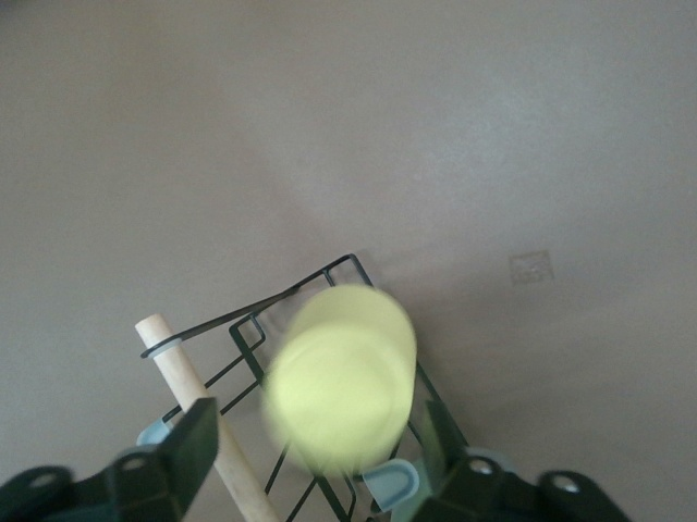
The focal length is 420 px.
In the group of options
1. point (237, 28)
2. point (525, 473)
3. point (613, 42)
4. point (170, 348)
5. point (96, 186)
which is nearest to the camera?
point (170, 348)

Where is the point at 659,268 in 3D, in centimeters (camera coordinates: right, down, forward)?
(22.1, 0.4, 29.9)

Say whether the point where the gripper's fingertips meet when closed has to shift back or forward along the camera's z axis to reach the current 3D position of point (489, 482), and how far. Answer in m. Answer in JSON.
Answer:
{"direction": "back", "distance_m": 0.061}

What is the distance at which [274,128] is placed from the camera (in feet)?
1.170

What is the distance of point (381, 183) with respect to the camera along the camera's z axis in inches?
13.37

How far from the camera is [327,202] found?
1.153ft

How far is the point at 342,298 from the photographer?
236 millimetres

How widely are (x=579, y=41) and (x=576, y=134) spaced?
0.065 meters

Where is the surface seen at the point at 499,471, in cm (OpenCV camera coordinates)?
(3.8, 5.4, 10.8)

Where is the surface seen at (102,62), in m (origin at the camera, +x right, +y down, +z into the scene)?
(-0.232, -0.188, 0.390)

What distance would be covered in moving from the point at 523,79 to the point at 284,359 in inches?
10.46

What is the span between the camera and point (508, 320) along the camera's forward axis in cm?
32.6

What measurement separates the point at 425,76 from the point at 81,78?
12.76 inches

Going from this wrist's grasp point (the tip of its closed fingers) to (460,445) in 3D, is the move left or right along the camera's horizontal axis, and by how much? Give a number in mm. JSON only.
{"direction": "right", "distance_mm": 43}

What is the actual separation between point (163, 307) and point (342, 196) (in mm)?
201

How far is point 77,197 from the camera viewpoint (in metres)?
0.409

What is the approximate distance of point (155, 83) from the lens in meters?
0.380

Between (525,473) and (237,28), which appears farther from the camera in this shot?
(237,28)

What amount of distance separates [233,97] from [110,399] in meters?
0.319

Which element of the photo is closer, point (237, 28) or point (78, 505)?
point (78, 505)

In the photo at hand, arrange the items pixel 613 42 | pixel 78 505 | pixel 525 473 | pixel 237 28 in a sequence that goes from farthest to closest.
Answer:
pixel 237 28 > pixel 525 473 > pixel 613 42 > pixel 78 505

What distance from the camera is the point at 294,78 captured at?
0.349m

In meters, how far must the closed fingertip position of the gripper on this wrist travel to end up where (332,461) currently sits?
0.032

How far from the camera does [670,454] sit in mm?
307

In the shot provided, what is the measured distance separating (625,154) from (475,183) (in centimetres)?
10.5

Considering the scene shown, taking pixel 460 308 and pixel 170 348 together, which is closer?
pixel 170 348

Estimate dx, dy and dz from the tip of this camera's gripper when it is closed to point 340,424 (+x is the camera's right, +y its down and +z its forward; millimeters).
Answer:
(6, 10, 18)
